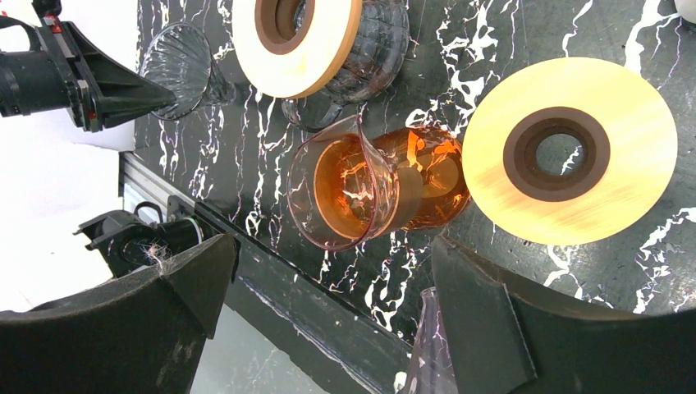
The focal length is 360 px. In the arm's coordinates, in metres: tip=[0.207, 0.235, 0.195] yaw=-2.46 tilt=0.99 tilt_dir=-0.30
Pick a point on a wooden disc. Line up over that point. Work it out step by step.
Wooden disc: pixel (492, 164)
Spot straight below the gripper: (479, 202)
Gap right in the picture: about 0.018 m
Gap up in the picture: about 0.032 m
Picture right, in the arm's axes = (cos(yaw), sin(yaw)) = (cos(-2.46), sin(-2.46)) = (-0.777, -0.630)
Picture up, in the arm's axes = (-sin(yaw), cos(yaw)) = (0.630, -0.777)
Move = gap right * picture right + gap up * picture up = 0.018 * (-0.777, -0.630) + 0.032 * (0.630, -0.777) = (0.006, -0.036) m
Target = tip + move = (0.207, 0.235) + (0.006, -0.036) = (0.213, 0.199) m
Length of the move = sqrt(0.006^2 + (-0.036)^2) = 0.036 m
Lined up before moving (within 0.02 m)? 0.036 >= 0.02, so no
